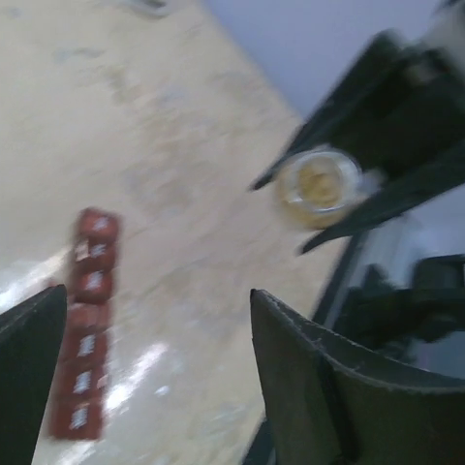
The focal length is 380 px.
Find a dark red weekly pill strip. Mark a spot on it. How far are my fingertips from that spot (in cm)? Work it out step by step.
Where the fingertips would meet: pixel (156, 298), depth ≈ 14.8 cm
Dark red weekly pill strip: pixel (79, 382), depth ≈ 29.8 cm
Ahead = object depth − fingertip depth = 29.8 − 14.8 = 15.0 cm
Right of the fingertips ≈ -6.9 cm
Down from the fingertips ≈ 9.2 cm
Straight-line distance = √(ahead² + right² + down²) = √(15.0² + (-6.9)² + 9.2²) = 18.9 cm
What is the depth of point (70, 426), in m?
0.280
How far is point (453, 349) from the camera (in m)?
0.618
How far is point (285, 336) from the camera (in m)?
0.102
